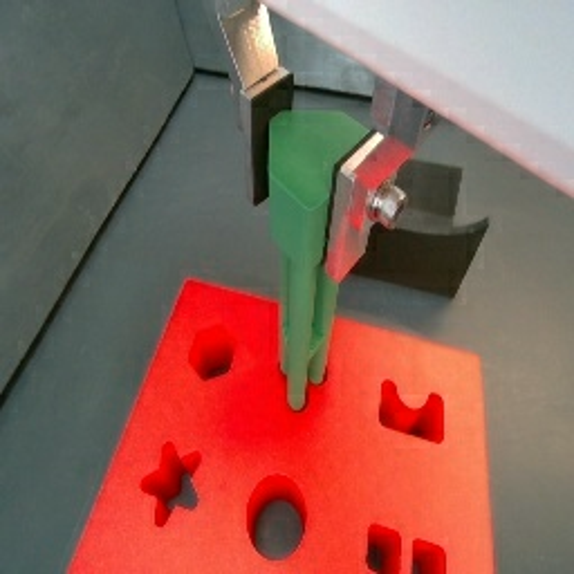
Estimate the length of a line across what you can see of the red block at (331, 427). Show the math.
Physical span ≈ 23.3 cm
Opposite edges: (126, 427), (483, 427)
Span in pixels = 483 - 126 = 357 px
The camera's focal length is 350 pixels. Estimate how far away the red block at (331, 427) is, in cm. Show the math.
Depth = focal length × physical span / span in pixels = 350 × 23.3 / 357 = 22.8 cm
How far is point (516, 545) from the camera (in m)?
0.236
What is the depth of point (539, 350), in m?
0.302
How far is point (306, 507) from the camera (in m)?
0.207
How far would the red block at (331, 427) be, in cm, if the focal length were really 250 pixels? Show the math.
Depth = focal length × physical span / span in pixels = 250 × 23.3 / 357 = 16.3 cm
